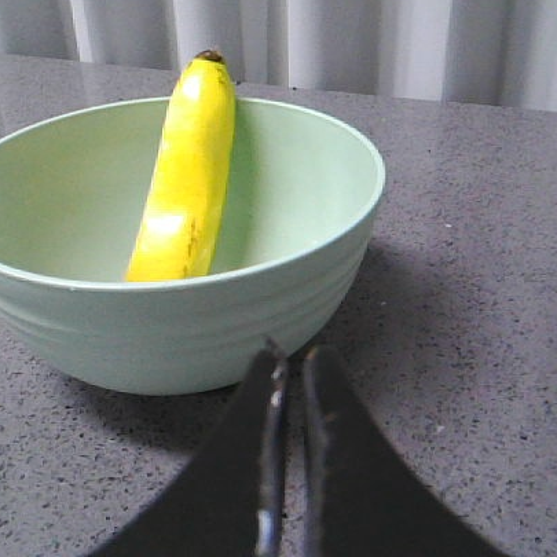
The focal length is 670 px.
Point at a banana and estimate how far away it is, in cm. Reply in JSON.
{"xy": [179, 227], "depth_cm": 33.9}
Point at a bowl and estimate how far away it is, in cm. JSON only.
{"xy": [41, 212], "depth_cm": 35.7}
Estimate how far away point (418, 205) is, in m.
0.476
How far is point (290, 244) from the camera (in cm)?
38.2
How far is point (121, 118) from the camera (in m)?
0.388
